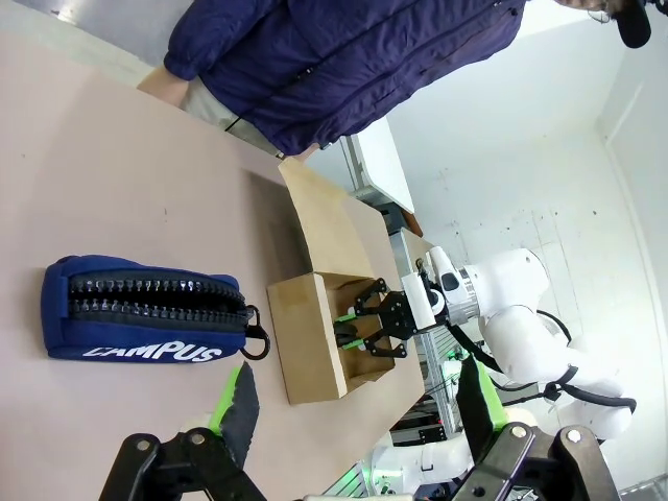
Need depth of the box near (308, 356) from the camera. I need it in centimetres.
The depth is 52.2 cm.

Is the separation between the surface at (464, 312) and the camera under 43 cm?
no

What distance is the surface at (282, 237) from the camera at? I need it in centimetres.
Its depth is about 64.6 cm.

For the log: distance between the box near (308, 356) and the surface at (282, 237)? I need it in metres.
About 0.221 m, straight-line.

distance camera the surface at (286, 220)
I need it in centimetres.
Its depth is about 67.7 cm.

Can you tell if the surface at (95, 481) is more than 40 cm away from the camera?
no

